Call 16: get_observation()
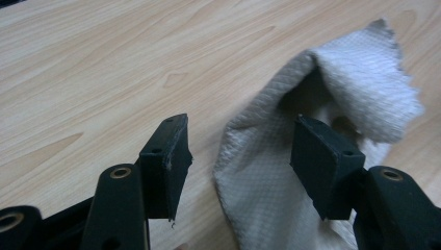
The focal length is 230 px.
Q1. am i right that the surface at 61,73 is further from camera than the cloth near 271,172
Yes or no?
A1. Yes.

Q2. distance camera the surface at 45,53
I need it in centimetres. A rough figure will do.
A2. 19

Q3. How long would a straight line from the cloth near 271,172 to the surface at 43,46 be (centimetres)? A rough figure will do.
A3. 22

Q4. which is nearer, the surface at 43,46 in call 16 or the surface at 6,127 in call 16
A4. surface at 6,127 in call 16

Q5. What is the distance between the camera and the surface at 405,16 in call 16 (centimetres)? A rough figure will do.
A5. 20

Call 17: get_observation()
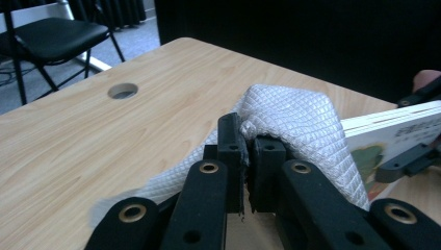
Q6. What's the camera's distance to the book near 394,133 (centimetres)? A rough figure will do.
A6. 15

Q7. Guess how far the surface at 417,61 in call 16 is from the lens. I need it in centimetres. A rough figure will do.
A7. 17

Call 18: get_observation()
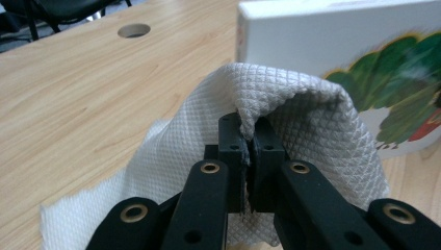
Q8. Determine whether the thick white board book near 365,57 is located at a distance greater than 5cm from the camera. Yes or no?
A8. Yes.

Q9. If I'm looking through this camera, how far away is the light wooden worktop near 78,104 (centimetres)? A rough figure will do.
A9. 23

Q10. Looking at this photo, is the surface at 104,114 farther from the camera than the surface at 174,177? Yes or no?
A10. Yes.

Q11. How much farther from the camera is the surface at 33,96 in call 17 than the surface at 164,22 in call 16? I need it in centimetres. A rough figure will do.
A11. 112

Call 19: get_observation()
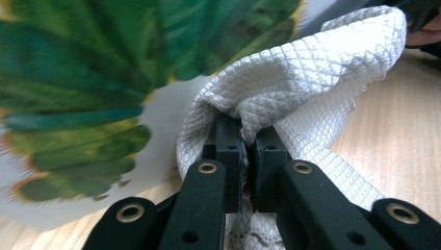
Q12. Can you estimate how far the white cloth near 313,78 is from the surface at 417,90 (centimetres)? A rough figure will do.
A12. 16

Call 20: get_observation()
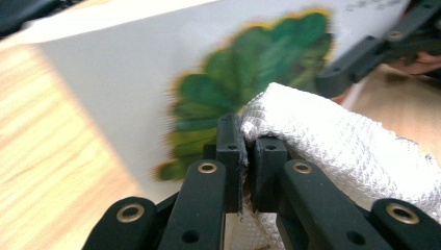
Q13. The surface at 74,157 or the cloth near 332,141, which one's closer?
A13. cloth near 332,141

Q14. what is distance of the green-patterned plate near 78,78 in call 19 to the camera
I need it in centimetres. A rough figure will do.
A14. 6

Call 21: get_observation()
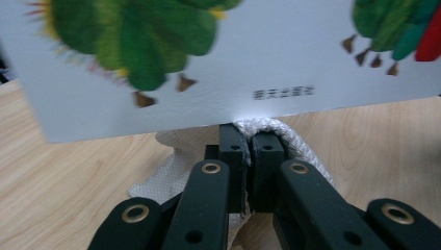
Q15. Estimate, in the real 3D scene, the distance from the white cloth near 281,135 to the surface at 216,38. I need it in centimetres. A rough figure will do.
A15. 5

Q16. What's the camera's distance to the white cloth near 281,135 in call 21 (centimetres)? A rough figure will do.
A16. 10

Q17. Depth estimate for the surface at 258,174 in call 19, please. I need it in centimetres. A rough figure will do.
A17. 8

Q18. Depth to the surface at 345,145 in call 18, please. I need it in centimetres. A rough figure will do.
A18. 8

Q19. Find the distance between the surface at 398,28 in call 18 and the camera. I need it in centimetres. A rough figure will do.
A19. 10

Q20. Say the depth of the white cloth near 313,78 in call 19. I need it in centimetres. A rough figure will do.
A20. 7

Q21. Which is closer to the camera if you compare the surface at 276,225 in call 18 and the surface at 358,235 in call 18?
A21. surface at 358,235 in call 18

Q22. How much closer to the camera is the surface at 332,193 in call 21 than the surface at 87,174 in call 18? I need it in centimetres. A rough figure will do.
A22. 12

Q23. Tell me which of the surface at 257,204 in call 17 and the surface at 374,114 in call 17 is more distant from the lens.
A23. surface at 374,114 in call 17

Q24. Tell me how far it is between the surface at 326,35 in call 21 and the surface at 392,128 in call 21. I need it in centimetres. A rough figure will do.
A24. 23

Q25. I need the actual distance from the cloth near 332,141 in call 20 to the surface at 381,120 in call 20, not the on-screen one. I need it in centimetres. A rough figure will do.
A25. 15

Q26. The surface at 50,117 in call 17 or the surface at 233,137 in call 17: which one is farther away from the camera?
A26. surface at 50,117 in call 17

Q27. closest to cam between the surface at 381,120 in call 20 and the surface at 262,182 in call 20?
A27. surface at 262,182 in call 20

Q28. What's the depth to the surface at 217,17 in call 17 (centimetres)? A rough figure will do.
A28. 129

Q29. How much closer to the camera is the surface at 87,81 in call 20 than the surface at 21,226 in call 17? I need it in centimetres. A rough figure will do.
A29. 12

